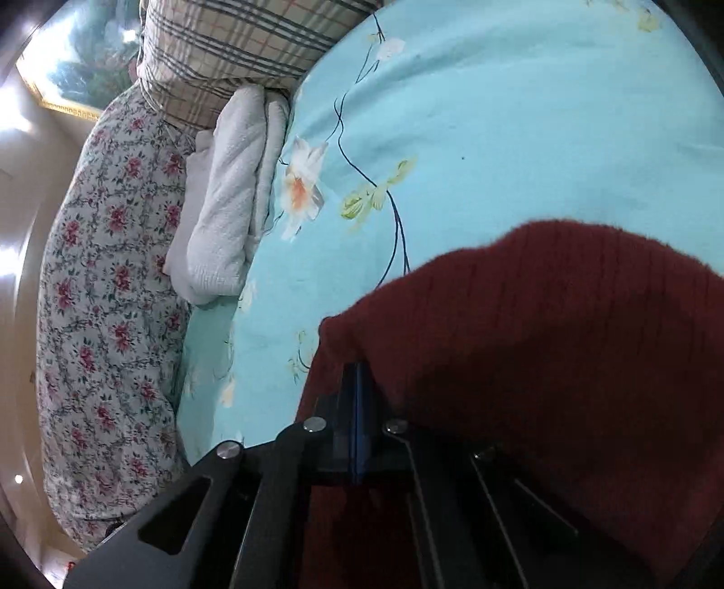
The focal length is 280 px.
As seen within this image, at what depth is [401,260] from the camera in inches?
5.57

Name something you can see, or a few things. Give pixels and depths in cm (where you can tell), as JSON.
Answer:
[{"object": "red garment", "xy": [565, 340]}, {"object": "folded white towel", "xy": [226, 204], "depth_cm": 31.3}, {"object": "floral quilt", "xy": [104, 295]}]

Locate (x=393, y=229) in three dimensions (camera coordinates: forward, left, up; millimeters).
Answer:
(150, -19, 38)

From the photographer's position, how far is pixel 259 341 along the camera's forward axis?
0.251 meters

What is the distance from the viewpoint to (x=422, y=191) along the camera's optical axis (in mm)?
137

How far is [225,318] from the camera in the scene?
38.4cm

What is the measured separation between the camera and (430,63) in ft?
0.429

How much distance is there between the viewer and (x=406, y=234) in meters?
0.142

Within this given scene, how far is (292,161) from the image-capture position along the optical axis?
0.265 m

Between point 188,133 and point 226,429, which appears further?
point 188,133

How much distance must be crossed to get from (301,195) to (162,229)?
0.399m

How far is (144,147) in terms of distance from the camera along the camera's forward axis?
1.228ft

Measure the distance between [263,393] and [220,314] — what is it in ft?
0.770

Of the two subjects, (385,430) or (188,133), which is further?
(188,133)

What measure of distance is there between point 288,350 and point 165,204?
1.574ft

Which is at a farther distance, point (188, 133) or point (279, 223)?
point (188, 133)

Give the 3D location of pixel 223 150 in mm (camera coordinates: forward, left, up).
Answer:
(316, 189, 207)

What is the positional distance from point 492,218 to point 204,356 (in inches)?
19.24
